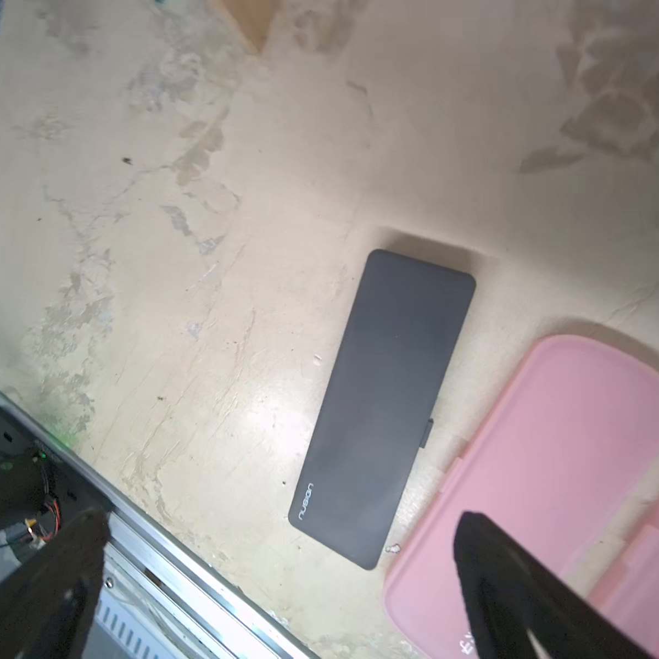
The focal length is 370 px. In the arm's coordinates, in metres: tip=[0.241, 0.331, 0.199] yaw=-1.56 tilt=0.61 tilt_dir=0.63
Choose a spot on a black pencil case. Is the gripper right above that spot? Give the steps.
Black pencil case: at (384, 398)
Spot straight below the gripper: (376, 413)
Offset right in the picture ~ 0.005 m
Offset up in the picture ~ 0.010 m
Picture right, in the arm's axes = (cos(yaw), sin(yaw)) = (cos(-1.56), sin(-1.56)) = (0.011, -1.000)
Picture up, in the arm's axes = (-sin(yaw), cos(yaw)) = (1.000, 0.011)
Move = offset right * picture right + offset up * picture up = 0.005 * (0.011, -1.000) + 0.010 * (1.000, 0.011) = (0.010, -0.005) m
Target = tip + move = (0.241, 0.331) + (0.010, -0.005) = (0.251, 0.326) m
Length of the move = sqrt(0.010**2 + (-0.005)**2) = 0.011 m
Lined up (within 0.02 m)? 0.011 < 0.02, so yes
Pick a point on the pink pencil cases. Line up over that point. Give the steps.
Pink pencil cases: at (546, 457)
Spot straight below the gripper: (376, 413)
Offset right in the picture ~ 0.102 m
Offset up in the picture ~ -0.022 m
Picture right, in the arm's axes = (cos(yaw), sin(yaw)) = (cos(-1.56), sin(-1.56)) = (0.011, -1.000)
Picture up, in the arm's axes = (-sin(yaw), cos(yaw)) = (1.000, 0.011)
Move = offset right * picture right + offset up * picture up = 0.102 * (0.011, -1.000) + (-0.022) * (1.000, 0.011) = (-0.021, -0.102) m
Target = tip + move = (0.241, 0.331) + (-0.021, -0.102) = (0.220, 0.229) m
Length of the move = sqrt((-0.021)**2 + (-0.102)**2) = 0.104 m
Already lined up (within 0.02 m)? 0.104 >= 0.02, so no
